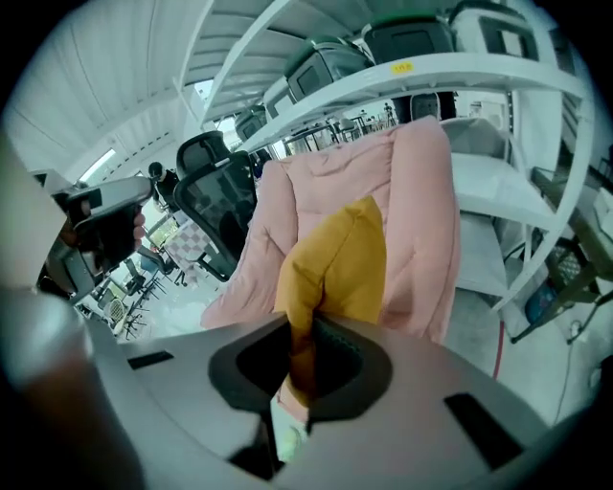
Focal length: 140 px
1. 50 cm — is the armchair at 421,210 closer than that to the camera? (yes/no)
Yes
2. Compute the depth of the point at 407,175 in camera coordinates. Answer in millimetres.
About 278 mm
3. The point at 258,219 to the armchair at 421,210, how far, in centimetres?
About 53.4 cm
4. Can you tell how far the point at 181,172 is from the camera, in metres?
About 0.499 m
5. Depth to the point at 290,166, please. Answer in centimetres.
About 52.9 cm
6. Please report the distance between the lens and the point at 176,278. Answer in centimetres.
About 201.5 cm
